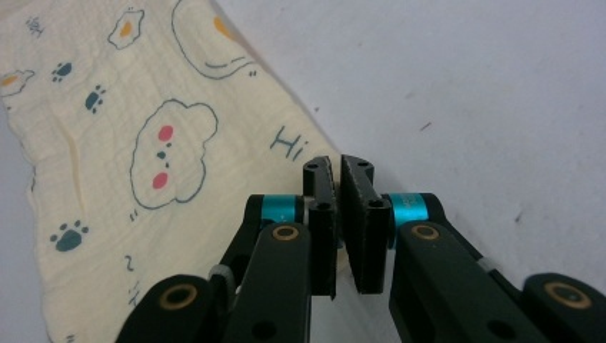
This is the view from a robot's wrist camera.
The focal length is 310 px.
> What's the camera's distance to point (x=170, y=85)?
165 mm.
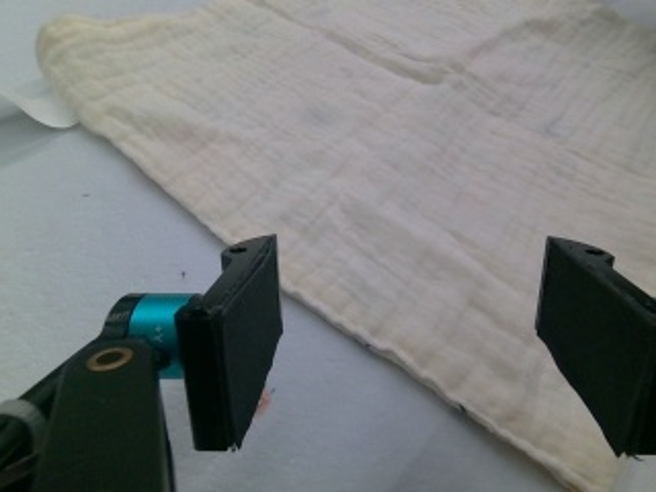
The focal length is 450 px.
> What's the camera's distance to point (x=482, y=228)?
178 mm.
